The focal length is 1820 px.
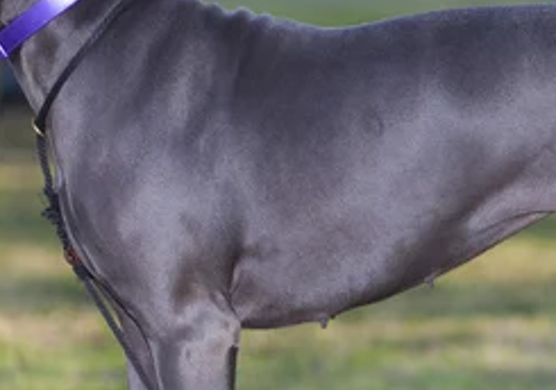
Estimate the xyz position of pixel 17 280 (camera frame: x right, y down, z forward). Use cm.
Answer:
(-161, 53, 1126)

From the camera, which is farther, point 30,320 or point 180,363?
point 30,320

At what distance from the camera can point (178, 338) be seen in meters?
4.71

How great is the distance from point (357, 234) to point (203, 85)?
0.57m

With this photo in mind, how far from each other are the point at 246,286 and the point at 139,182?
15.8 inches

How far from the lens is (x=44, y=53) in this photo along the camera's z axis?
489cm

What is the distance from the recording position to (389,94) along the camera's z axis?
4733 mm

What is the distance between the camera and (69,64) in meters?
4.84

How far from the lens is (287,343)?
32.1ft

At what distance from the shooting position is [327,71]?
4.80 meters

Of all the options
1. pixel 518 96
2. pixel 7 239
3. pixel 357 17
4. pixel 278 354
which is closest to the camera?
pixel 518 96

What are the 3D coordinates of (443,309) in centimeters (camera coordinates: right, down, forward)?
(97, 67, 1065)

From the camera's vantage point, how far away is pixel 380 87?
4746mm

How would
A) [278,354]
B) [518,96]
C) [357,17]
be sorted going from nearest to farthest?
[518,96], [278,354], [357,17]

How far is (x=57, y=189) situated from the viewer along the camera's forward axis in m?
4.87

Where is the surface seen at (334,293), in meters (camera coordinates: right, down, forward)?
(0.15, 0.26, 4.81)

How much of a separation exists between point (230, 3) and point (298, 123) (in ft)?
118

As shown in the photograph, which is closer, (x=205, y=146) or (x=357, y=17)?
(x=205, y=146)

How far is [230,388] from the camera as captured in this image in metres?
4.76

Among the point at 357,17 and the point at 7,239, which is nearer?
the point at 7,239

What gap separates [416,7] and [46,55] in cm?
3295

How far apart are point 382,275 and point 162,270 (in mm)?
588

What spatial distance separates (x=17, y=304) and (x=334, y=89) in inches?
236
